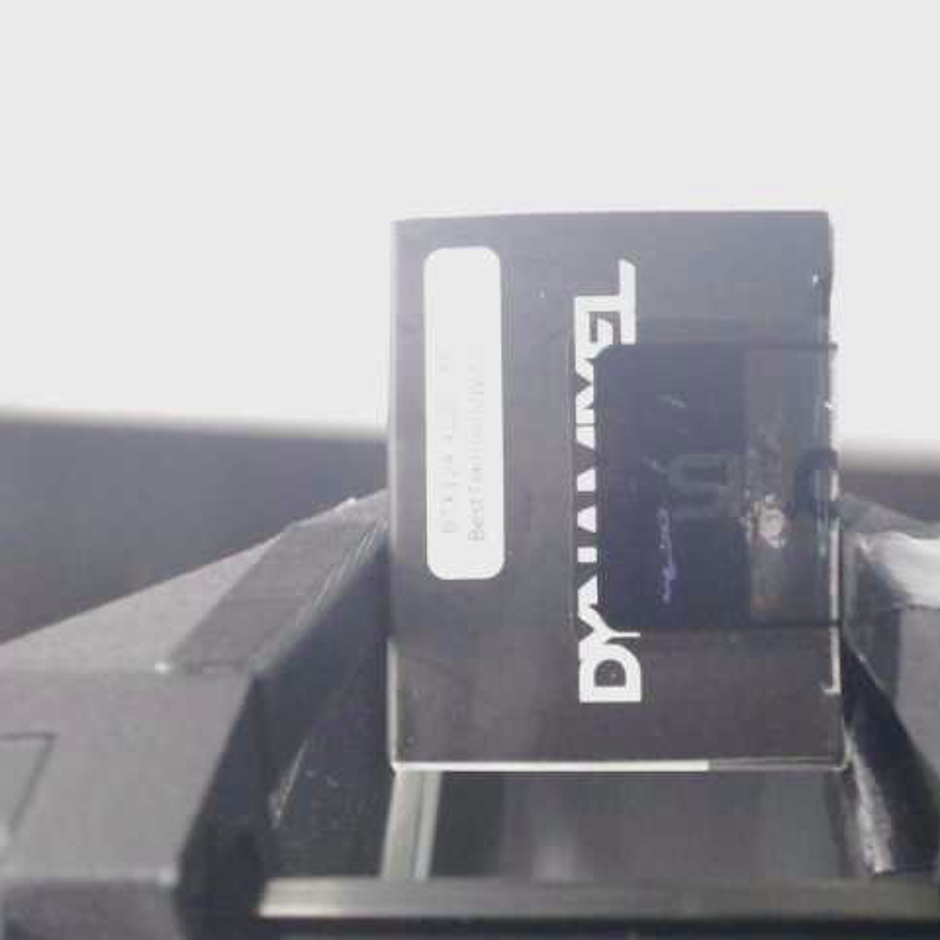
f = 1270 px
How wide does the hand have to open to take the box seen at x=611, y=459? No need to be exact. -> 0.05 metres
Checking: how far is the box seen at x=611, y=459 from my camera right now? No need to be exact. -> 0.14 metres
